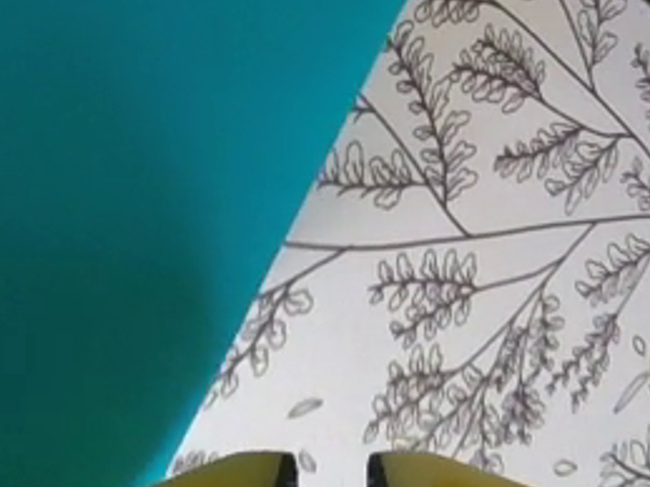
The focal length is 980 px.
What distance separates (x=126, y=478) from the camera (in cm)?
11.7

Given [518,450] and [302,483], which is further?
[518,450]

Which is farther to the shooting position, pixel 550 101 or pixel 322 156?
pixel 550 101

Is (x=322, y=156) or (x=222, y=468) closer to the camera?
(x=222, y=468)

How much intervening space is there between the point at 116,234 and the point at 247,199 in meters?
0.016

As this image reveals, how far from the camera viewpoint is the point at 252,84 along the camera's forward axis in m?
0.109

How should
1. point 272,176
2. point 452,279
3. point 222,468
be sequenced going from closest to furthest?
point 222,468 < point 272,176 < point 452,279

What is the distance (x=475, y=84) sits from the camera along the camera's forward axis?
0.129 meters

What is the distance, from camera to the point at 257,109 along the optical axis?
111 millimetres

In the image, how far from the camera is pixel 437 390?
0.142 meters

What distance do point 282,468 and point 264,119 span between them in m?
0.041

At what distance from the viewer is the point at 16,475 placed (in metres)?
0.108

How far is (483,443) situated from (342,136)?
0.058 metres

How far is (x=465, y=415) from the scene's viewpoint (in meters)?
0.147

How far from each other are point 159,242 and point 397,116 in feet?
0.114

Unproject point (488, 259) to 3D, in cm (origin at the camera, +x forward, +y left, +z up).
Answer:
(14.0, -2.3, -0.2)

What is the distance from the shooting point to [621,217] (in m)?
0.155

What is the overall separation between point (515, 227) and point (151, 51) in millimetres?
63

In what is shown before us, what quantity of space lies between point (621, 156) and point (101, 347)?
0.281ft

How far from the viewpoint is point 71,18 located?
0.312 ft

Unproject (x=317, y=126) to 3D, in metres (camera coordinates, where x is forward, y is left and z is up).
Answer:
(0.116, 0.001, 0.014)

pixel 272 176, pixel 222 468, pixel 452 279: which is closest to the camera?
pixel 222 468

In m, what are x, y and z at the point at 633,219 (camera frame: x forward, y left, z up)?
(0.158, -0.050, 0.004)
